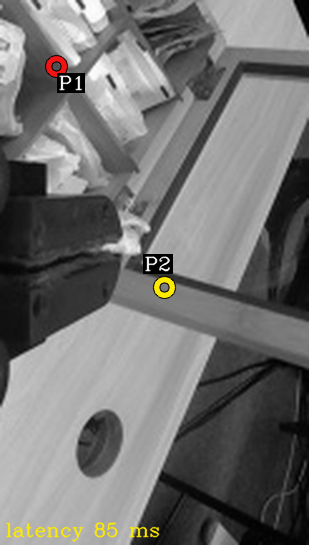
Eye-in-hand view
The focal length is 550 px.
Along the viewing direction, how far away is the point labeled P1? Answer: 287 mm.
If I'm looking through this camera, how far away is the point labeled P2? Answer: 302 mm.
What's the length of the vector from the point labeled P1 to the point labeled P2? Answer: 135 mm.
